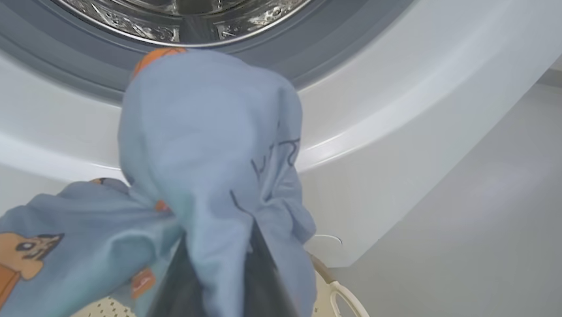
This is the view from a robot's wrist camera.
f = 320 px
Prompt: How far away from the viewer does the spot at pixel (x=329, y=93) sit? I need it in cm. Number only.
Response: 27.3

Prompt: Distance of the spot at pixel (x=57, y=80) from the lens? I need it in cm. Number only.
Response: 19.9

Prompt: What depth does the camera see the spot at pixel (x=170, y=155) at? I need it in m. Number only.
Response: 0.086

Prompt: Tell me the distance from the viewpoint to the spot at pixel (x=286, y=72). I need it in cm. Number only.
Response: 24.3

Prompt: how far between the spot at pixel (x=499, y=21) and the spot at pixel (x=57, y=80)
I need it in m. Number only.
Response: 0.313

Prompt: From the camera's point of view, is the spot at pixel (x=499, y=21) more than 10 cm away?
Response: yes

